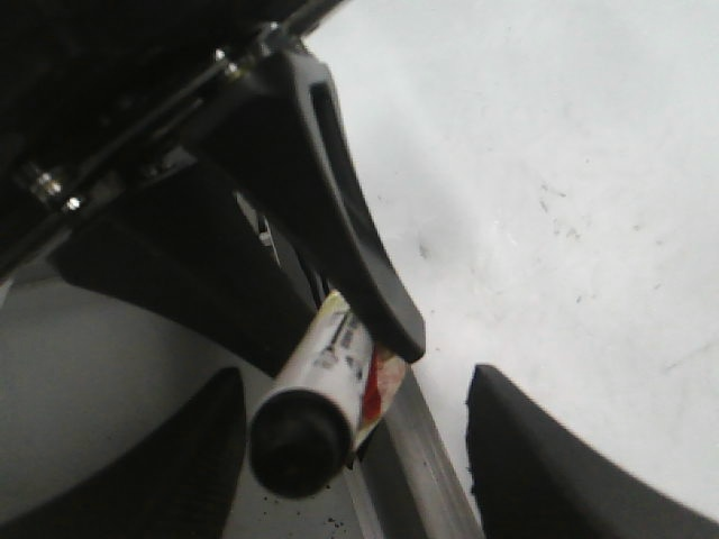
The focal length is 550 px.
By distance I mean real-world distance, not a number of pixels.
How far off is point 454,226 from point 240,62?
0.159 meters

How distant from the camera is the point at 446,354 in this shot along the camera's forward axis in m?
0.233

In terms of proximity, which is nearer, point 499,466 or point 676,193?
point 499,466

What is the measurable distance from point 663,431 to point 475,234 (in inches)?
4.03

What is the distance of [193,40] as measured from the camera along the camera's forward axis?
100 mm

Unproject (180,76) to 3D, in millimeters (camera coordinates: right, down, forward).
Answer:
(-35, -35, 106)

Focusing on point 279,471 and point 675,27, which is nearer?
point 279,471

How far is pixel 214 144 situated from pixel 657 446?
6.54 inches

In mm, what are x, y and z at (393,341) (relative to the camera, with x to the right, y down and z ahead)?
(7, 19, 127)

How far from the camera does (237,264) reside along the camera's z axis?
125 mm

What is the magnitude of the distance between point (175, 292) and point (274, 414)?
0.049 meters

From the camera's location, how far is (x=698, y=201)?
0.192m

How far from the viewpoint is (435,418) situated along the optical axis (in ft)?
0.748

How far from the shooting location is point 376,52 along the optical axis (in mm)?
314

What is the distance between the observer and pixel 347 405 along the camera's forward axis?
0.092 meters

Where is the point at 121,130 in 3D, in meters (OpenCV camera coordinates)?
(-0.047, -0.025, 0.108)

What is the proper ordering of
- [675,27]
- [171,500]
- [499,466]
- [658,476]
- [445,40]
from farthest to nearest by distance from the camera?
1. [445,40]
2. [675,27]
3. [658,476]
4. [499,466]
5. [171,500]

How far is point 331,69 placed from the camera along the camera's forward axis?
334 millimetres

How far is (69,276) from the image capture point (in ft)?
0.412

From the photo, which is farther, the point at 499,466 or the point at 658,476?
the point at 658,476

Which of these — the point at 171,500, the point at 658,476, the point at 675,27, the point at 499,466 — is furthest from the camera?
the point at 675,27

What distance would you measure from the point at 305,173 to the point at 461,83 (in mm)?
184

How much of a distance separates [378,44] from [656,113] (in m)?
0.162
